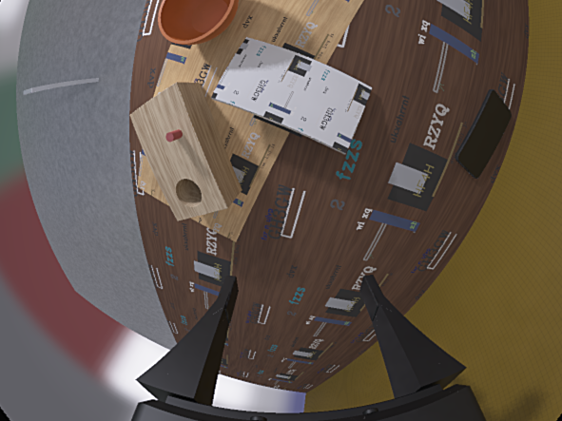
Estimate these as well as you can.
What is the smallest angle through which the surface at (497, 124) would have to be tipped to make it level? 0 degrees
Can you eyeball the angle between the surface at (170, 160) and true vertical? 90 degrees
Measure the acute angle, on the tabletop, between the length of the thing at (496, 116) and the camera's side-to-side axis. 65 degrees
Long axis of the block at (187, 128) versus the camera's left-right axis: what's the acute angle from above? 71 degrees
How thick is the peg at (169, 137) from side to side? 0.5 in
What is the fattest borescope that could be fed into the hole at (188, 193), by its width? 1.7 in
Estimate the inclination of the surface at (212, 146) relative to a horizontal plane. 90 degrees
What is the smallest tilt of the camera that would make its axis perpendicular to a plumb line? 60 degrees
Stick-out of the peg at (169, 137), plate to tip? 0.8 in
